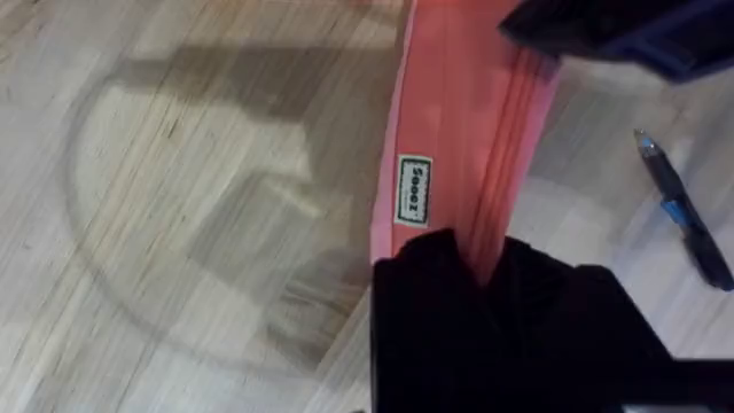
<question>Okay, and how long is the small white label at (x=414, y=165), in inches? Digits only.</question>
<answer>1.3</answer>
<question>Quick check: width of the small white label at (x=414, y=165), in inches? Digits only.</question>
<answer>0.6</answer>
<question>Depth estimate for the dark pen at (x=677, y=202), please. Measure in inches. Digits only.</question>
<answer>11.4</answer>
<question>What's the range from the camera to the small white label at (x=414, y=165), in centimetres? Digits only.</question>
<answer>19.8</answer>
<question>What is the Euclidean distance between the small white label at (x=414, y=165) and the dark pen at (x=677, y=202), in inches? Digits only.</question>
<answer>8.5</answer>
